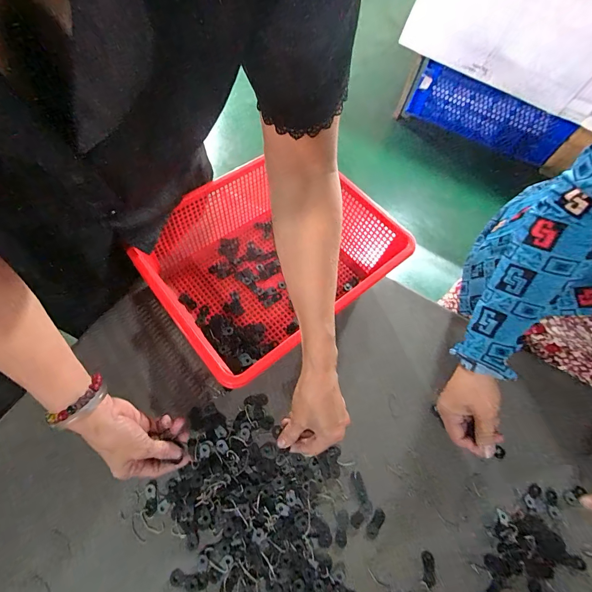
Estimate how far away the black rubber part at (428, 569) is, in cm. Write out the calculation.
Edges: (427, 550), (429, 589)
True size: about 5.2 cm
Apparent size = sqrt((429 - 427)^2 + (589 - 550)^2) = 39 px
Focal length: about 330 px
Distance from the camera = focal length * true size / apparent size = 330 * 5.2 / 39 = 44.0 cm
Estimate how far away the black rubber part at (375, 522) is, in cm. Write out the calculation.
Edges: (382, 509), (368, 538)
True size: about 4.4 cm
Apparent size = sqrt((382 - 368)^2 + (538 - 509)^2) = 32 px
Distance from the camera = focal length * true size / apparent size = 330 * 4.4 / 32 = 45.4 cm
